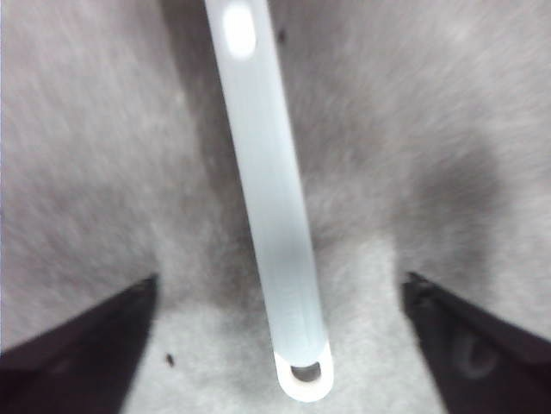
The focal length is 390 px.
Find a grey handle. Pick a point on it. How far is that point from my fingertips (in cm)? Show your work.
Where the fingertips would meet: pixel (281, 286), depth ≈ 13.3 cm
Grey handle: pixel (270, 198), depth ≈ 12.7 cm
Ahead = object depth - fingertip depth = 12.7 - 13.3 = -0.6 cm
Right of the fingertips ≈ -0.4 cm
Down from the fingertips ≈ -3.0 cm
Straight-line distance = √(ahead² + right² + down²) = √((-0.6)² + (-0.4)² + (-3.0)²) = 3.1 cm
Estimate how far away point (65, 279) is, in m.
0.138
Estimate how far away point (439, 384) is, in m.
0.110
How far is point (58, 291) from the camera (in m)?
0.138
